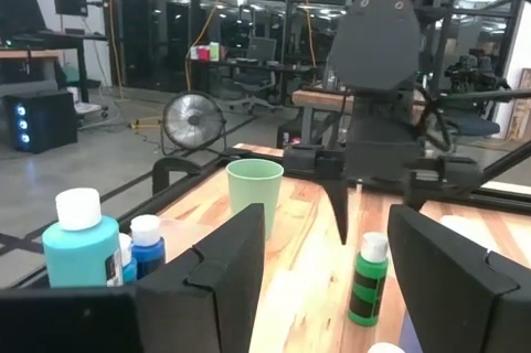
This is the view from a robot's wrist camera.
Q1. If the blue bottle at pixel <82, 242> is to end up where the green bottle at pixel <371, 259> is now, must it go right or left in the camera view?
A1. Right.

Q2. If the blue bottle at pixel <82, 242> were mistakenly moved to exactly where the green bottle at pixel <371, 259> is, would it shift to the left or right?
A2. Right.

